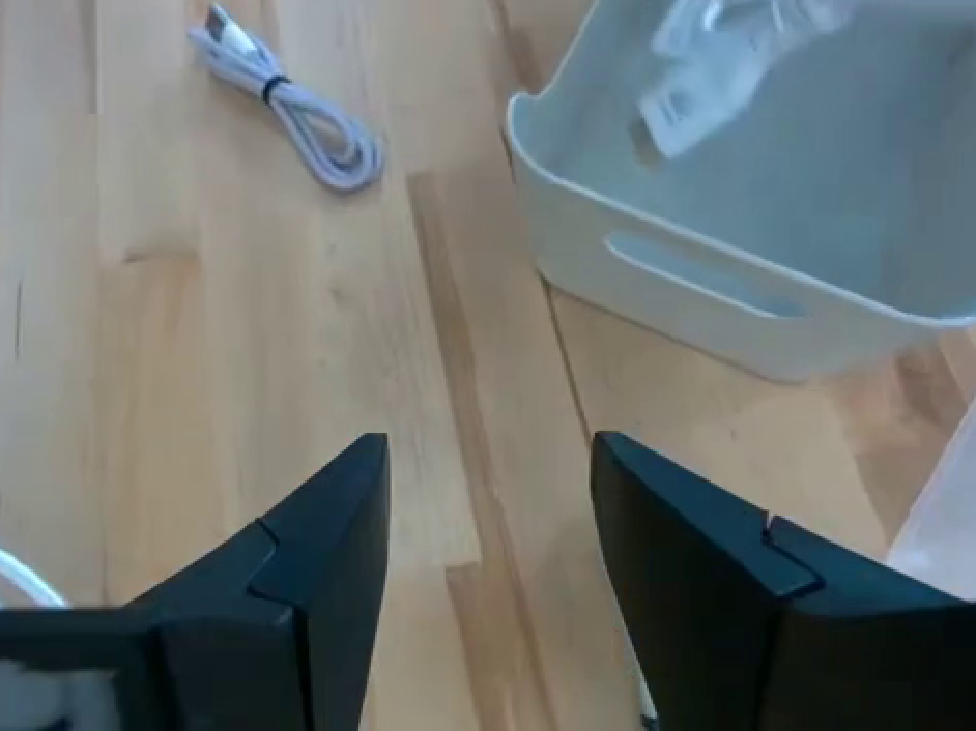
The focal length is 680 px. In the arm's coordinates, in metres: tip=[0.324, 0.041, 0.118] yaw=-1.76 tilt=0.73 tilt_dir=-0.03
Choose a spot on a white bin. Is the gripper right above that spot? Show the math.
White bin: pixel (834, 235)
Going straight down, the gripper lands at: (528, 541)
Gap right in the picture ≈ 0.119 m
Gap up in the picture ≈ 0.110 m
Picture right, in the arm's axes = (cos(yaw), sin(yaw)) = (cos(-1.76), sin(-1.76)) = (-0.188, -0.982)
Picture up, in the arm's axes = (-sin(yaw), cos(yaw)) = (0.982, -0.188)
Move = gap right × picture right + gap up × picture up = 0.119 × (-0.188, -0.982) + 0.110 × (0.982, -0.188) = (0.086, -0.138) m
New position = tip + move = (0.324, 0.041) + (0.086, -0.138) = (0.410, -0.097) m
Distance to move = √(0.086² + (-0.138)²) = 0.163 m
Lined up (within 0.02 m)? 0.163 ≥ 0.02, so no
